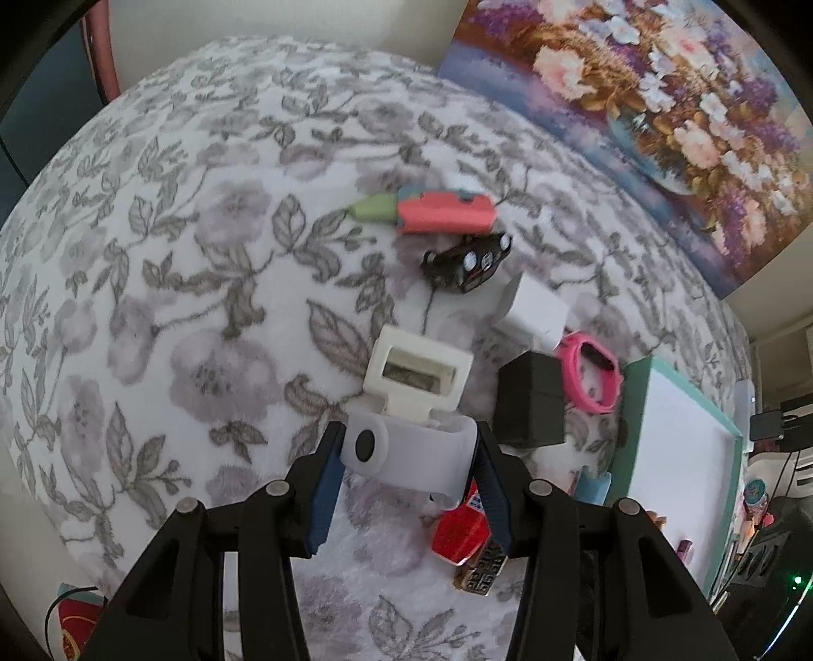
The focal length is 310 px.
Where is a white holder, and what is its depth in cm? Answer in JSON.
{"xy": [394, 450], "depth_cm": 9.1}
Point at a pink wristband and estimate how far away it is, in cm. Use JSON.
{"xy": [574, 342], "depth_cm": 19.7}
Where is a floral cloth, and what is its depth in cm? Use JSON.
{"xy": [196, 301], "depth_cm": 16.6}
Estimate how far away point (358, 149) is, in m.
0.228
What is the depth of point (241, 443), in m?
0.151
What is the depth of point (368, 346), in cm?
18.2
